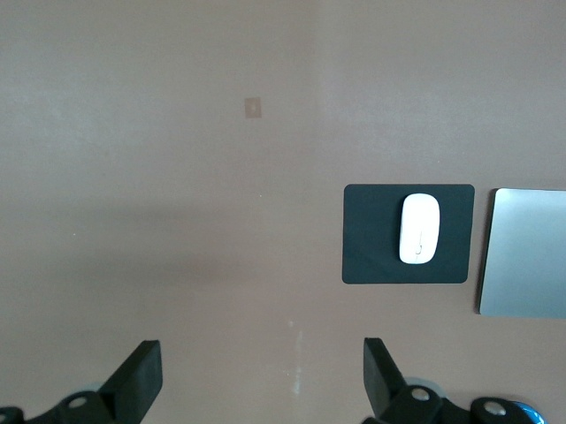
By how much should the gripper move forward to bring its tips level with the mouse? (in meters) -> Approx. 0.380 meters
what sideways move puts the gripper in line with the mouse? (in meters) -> 0.222 meters to the right
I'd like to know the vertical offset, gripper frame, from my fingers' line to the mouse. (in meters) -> 0.008 meters up
